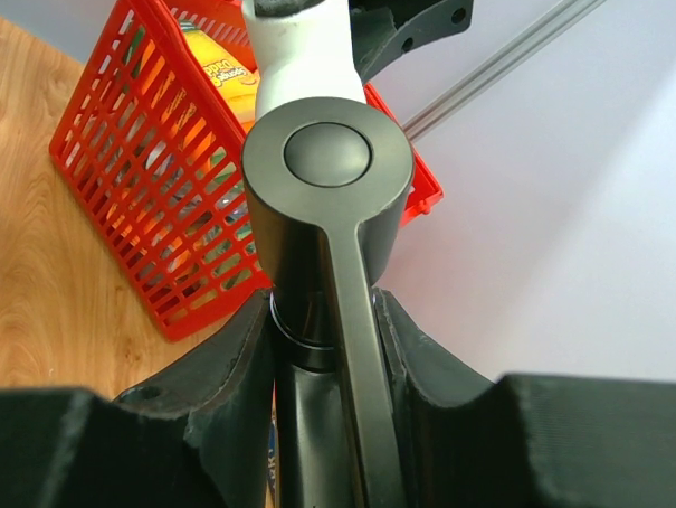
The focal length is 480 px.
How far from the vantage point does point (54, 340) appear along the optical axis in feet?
1.359

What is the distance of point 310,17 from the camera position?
0.141m

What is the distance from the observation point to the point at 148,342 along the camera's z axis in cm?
48.9

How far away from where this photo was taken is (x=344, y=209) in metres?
0.074

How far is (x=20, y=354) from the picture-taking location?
15.23 inches

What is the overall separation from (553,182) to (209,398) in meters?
0.758

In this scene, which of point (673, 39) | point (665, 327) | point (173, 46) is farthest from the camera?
point (673, 39)

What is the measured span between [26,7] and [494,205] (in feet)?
2.381

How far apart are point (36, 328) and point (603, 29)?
87.6 centimetres

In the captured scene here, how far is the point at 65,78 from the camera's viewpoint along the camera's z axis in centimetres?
59.4

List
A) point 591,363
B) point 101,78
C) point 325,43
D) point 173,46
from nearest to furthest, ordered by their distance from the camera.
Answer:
point 325,43 < point 173,46 < point 101,78 < point 591,363

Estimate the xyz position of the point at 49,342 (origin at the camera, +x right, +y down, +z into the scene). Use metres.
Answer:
(-0.254, 0.078, 0.411)

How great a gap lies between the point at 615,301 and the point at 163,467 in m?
0.694

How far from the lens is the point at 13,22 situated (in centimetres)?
60.7

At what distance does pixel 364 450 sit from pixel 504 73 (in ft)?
2.978

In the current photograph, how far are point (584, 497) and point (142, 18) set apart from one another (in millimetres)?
438

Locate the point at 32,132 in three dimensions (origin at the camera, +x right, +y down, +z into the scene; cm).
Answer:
(-33.7, -13.4, 51.2)

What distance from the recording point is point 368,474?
6.3 centimetres

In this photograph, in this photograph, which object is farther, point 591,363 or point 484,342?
point 484,342

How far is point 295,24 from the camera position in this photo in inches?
5.52

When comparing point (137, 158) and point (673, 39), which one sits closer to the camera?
point (137, 158)

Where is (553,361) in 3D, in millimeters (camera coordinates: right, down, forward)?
(290, 145, 654)

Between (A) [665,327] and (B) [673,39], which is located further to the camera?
(B) [673,39]
